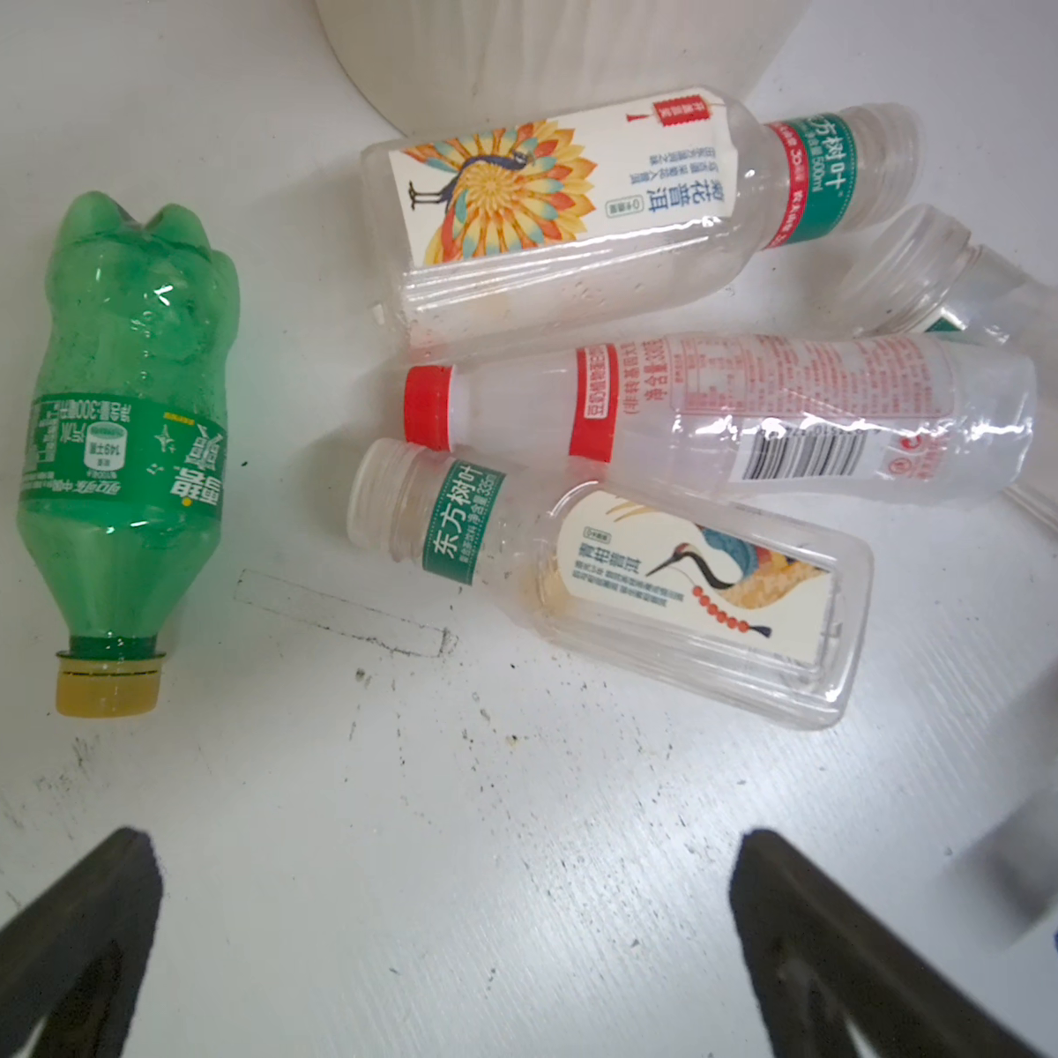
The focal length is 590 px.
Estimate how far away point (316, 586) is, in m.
0.23
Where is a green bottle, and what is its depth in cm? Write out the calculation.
Location: (122, 487)
Edges: (95, 716), (156, 214)
Size in pixels = sqrt((156 - 95)**2 + (716 - 214)**2) = 506 px
True size ~ 15.6 cm
Distance from the camera = focal length * true size / size in pixels = 590 * 15.6 / 506 = 18.2 cm
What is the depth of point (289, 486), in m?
0.24
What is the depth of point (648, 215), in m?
0.19
